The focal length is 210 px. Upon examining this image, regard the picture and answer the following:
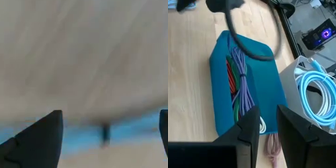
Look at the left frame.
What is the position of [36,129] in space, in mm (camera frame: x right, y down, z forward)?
(-18, 17, 82)

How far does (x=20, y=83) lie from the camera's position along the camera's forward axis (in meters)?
0.116

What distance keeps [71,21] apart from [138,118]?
2.88 inches

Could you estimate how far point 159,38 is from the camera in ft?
0.379

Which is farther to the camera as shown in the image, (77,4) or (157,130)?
(157,130)

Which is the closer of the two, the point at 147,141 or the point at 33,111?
the point at 33,111

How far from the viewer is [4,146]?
69 millimetres

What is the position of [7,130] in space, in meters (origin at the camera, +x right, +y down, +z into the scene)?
(-0.045, 0.027, 0.127)

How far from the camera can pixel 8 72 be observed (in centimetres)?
11.2

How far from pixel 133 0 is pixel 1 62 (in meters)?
0.074

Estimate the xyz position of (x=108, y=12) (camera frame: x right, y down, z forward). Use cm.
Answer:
(1.2, -3.6, 10.6)

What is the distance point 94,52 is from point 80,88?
0.072 ft

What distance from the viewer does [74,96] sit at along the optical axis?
12.3 cm

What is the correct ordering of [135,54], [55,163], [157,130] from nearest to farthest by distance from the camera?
[55,163] → [135,54] → [157,130]

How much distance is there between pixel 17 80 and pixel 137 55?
66mm

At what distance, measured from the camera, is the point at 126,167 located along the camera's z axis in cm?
15.3

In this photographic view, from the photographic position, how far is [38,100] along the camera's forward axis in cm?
12.1

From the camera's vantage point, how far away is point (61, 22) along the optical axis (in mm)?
105

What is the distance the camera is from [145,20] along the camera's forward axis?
110mm

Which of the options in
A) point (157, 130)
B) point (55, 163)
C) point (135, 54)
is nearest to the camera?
point (55, 163)

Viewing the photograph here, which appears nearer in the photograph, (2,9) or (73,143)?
(2,9)

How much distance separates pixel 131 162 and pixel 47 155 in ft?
0.293
